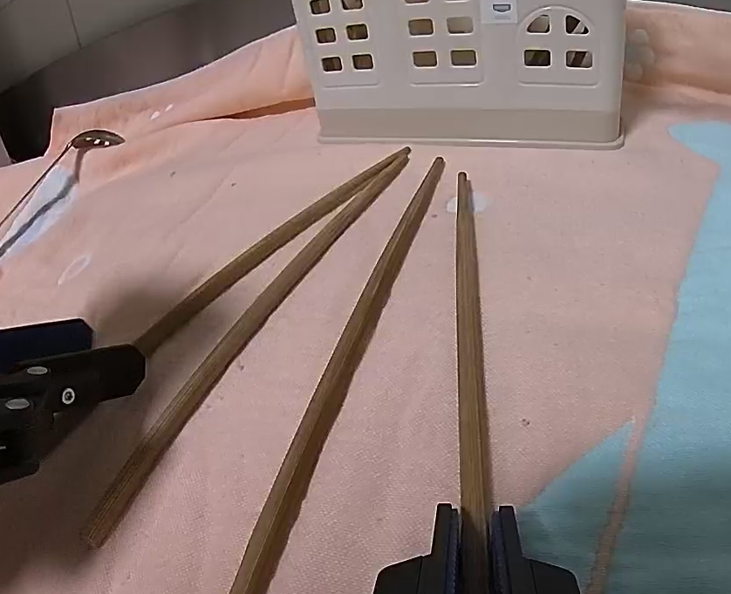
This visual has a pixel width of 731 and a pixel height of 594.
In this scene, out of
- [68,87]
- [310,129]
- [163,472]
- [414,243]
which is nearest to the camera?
[163,472]

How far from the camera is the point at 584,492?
12.0 centimetres

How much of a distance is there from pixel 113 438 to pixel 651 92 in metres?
0.390

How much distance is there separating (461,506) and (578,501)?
3.0cm

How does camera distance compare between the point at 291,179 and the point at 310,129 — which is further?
the point at 310,129

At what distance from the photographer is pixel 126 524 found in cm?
14.3

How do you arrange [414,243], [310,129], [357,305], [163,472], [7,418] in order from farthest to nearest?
1. [310,129]
2. [414,243]
3. [357,305]
4. [163,472]
5. [7,418]

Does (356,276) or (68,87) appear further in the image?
(68,87)

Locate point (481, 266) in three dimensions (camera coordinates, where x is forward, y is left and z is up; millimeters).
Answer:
(202, -44, 12)

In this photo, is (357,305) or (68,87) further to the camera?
(68,87)

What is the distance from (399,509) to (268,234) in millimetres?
158

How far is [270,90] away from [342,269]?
24.7cm

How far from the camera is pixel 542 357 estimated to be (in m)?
0.159

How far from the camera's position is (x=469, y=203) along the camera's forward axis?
24.1 cm

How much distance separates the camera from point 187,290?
23.5 centimetres

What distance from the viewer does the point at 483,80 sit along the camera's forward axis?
275 millimetres

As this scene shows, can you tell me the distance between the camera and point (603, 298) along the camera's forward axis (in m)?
0.175

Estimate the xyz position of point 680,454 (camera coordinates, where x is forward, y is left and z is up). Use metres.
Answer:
(0.121, -0.083, -0.040)

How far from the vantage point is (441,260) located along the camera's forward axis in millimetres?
210

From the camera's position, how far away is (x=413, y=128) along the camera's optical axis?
0.310 meters

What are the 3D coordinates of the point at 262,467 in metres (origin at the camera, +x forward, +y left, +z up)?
(0.149, 0.031, -0.048)

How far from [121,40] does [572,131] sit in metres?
0.432

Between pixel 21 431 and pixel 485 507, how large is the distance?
12.0 cm
